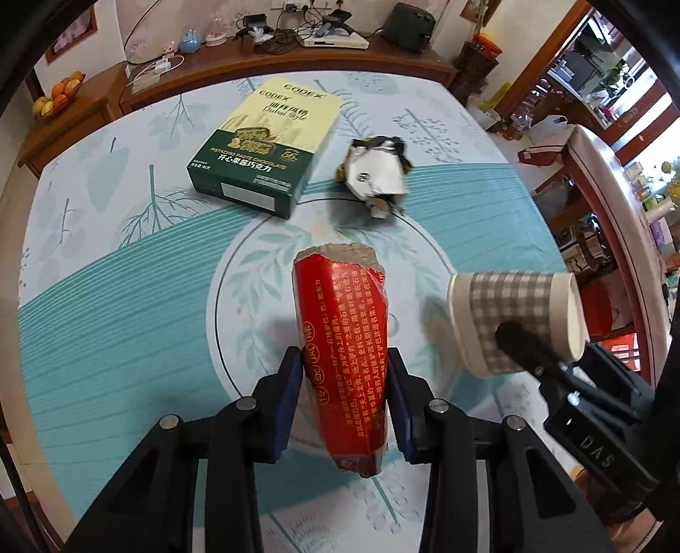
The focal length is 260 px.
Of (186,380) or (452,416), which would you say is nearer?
(452,416)

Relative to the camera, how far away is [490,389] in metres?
0.184

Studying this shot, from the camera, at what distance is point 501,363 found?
139 millimetres

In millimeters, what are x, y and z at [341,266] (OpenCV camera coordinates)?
(1, -4, 99)

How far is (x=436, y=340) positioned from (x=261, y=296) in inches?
5.22

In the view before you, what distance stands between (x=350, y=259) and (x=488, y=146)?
35.0cm

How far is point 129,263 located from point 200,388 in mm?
111

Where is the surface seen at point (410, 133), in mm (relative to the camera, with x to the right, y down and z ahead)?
(82, -166, 268)

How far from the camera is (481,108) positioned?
1.398m

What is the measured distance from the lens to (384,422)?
9.3cm

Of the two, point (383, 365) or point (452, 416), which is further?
point (383, 365)

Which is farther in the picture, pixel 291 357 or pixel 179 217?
pixel 179 217

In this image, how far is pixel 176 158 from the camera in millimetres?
195

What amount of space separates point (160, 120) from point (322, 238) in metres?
0.241

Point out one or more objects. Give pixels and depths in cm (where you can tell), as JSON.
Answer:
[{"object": "round table", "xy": [104, 299]}, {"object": "crumpled foil wrapper", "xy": [376, 175], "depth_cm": 17.2}, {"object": "red snack wrapper", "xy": [344, 338], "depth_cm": 9.3}]

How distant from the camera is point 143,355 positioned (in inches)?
5.49

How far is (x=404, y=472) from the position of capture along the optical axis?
149 mm

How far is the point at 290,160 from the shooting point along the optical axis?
0.588 ft
